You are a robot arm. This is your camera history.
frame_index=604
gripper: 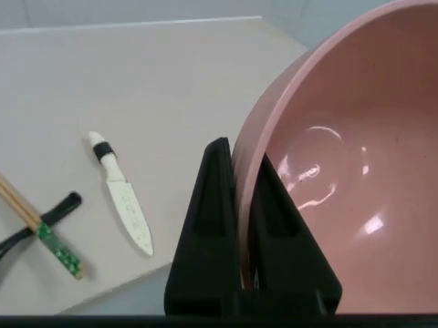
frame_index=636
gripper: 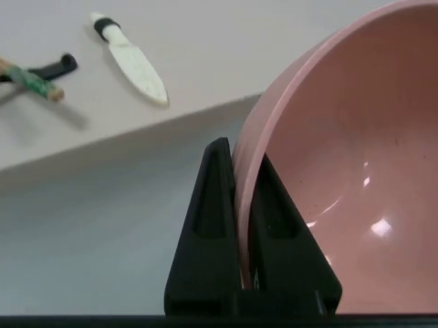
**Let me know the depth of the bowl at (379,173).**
about 172 mm

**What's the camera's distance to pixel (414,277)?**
about 158 mm

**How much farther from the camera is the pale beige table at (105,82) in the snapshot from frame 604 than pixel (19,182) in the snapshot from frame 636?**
332 mm

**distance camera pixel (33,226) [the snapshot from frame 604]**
about 304 mm

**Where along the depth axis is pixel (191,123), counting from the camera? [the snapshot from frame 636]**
about 265 mm

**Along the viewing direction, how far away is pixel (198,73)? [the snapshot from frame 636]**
about 307 mm

